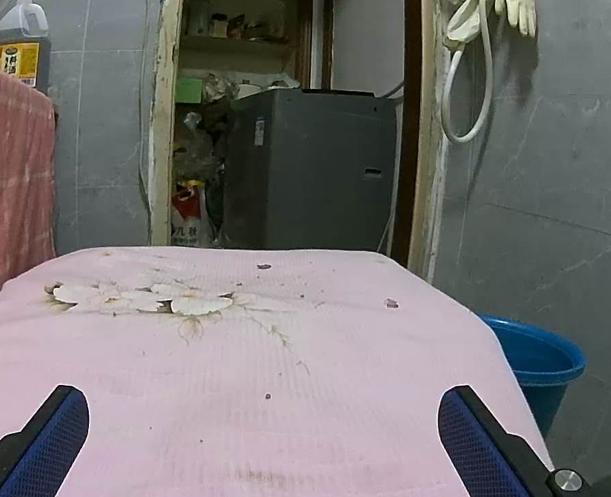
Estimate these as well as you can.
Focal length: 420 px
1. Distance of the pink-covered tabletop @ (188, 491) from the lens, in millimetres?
141
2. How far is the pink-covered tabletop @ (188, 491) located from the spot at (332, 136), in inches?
51.2
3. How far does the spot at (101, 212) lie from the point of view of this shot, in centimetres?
79.5
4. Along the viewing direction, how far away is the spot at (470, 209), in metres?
1.112
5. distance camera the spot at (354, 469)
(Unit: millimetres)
165
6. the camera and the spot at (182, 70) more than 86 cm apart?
yes
